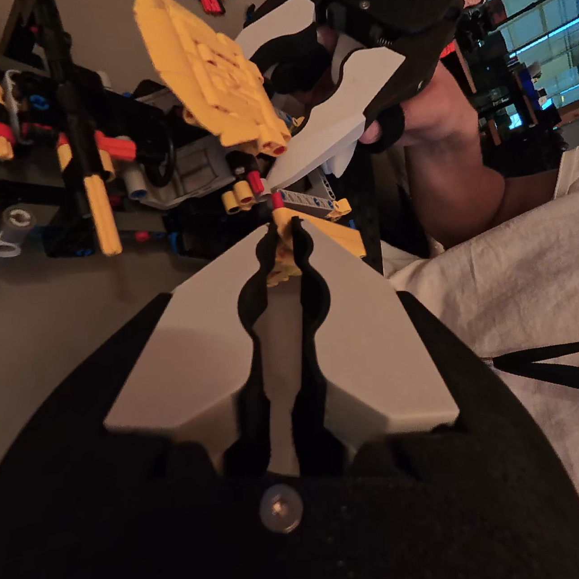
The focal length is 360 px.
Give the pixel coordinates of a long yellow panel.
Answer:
(285,254)

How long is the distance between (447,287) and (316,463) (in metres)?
0.233

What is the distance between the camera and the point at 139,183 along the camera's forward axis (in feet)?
0.428

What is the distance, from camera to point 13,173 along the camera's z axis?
0.114 metres

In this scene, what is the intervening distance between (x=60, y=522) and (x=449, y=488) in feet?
0.188

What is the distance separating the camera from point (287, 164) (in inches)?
6.80

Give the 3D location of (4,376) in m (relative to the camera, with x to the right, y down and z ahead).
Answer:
(-0.091, 0.027, 0.119)

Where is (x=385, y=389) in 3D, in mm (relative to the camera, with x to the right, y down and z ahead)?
(19, 19, 72)

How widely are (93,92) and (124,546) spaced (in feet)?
0.410

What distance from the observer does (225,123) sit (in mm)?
123

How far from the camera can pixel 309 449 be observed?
216mm

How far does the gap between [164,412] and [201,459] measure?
12mm

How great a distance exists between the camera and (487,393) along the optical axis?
7.2 centimetres

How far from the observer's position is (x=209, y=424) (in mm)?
68

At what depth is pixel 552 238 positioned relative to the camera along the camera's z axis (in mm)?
329
